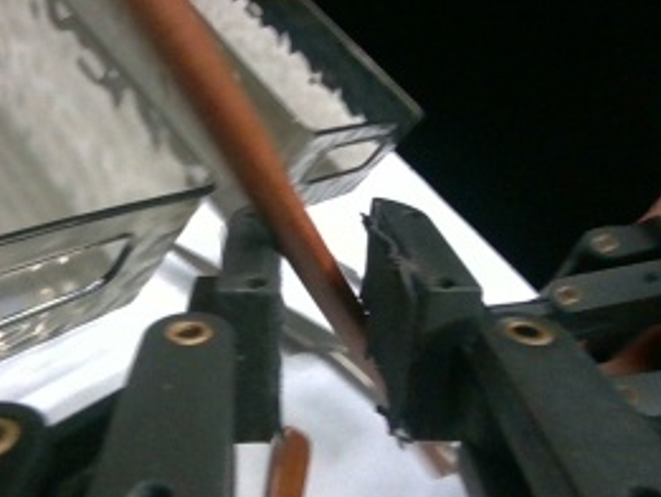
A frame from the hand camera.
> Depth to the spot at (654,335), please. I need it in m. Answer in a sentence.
Looking through the camera, the spot at (654,335) is about 0.163 m away.
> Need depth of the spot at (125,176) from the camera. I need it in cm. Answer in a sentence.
The spot at (125,176) sits 22.8 cm from the camera.
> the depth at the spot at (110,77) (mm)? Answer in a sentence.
The spot at (110,77) sits 216 mm from the camera.
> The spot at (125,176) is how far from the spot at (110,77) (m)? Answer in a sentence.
The distance from the spot at (110,77) to the spot at (125,176) is 0.041 m.
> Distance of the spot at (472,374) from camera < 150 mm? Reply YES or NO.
YES.
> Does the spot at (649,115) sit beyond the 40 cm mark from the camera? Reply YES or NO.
YES.
